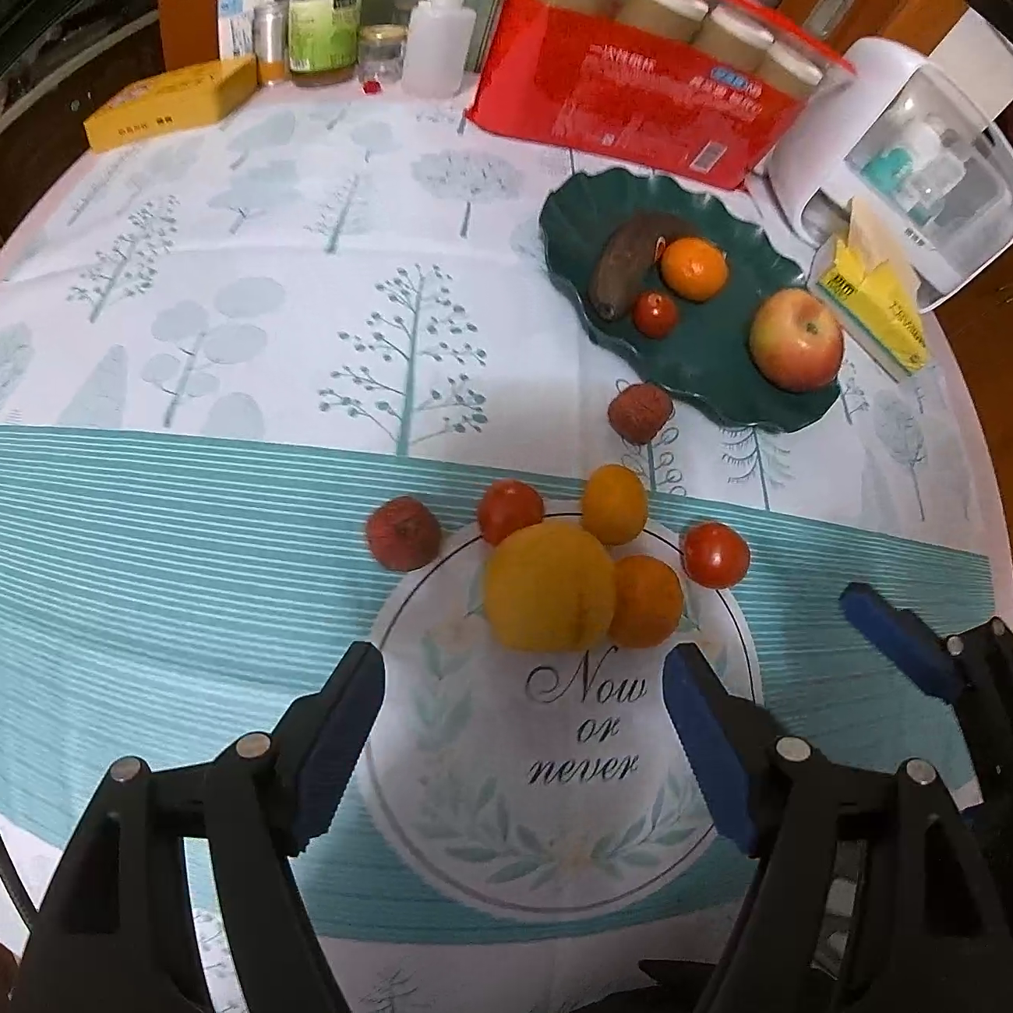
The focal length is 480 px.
Identify which is larger in the physical world, the apple or the dark red tomato at (713, 550).
apple

Which way along the image's horizontal axis does the apple need to go to meet the large yellow fruit at (548, 589)? Reply with left or right.
left

Robot gripper fingers open to 6.8 centimetres: is the large yellow fruit at (548, 589) too wide to fit between them? Yes or no?
No

Where the green plate at (700, 364) currently is, that's where the apple at (795, 332) should go; what's the move in the camera's left/right, up/down and forward/back directions? Give it in centimeters. Use signs: + is right and up and forward.
[-5.8, -1.9, +2.9]

Using the large yellow fruit at (548, 589) as the anchor, say whether the dark red tomato at (713, 550) is right or left of it in the image.
right

Relative to the camera, is the large yellow fruit at (548, 589) closer or farther than the green plate at (700, 364)?
closer

